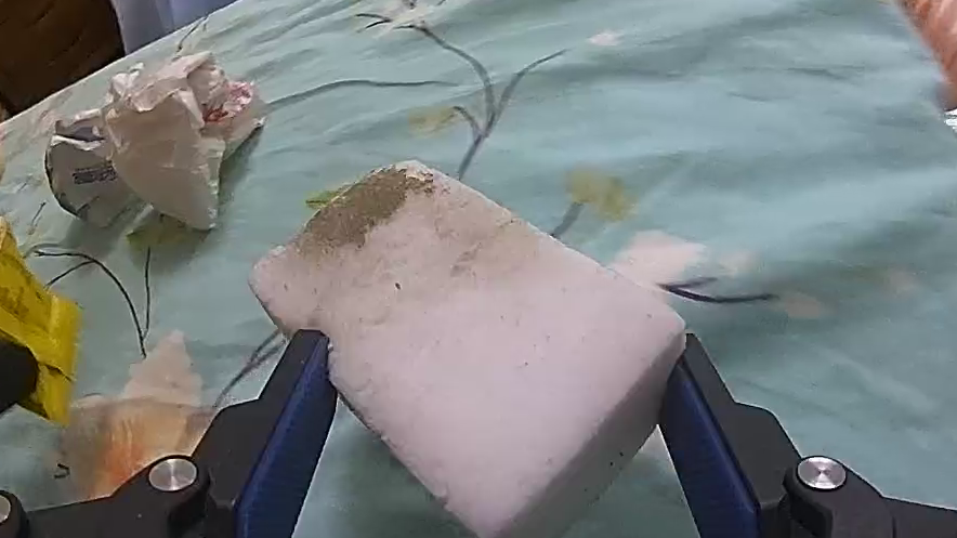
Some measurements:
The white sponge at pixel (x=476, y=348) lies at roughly 106 mm from the camera.
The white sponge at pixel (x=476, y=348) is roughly 45 mm across.
